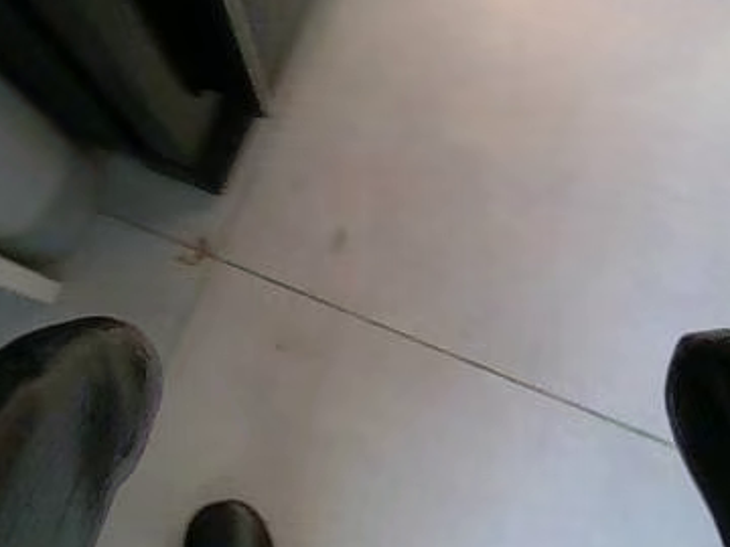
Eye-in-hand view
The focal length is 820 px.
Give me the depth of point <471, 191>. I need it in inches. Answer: Looks like 28.0 in.
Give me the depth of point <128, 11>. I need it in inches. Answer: Looks like 16.8 in.
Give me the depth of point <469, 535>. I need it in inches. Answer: Looks like 25.9 in.
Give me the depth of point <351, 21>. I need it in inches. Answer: Looks like 29.3 in.
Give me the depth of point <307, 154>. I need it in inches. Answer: Looks like 28.3 in.
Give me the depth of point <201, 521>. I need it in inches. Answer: Looks like 25.5 in.
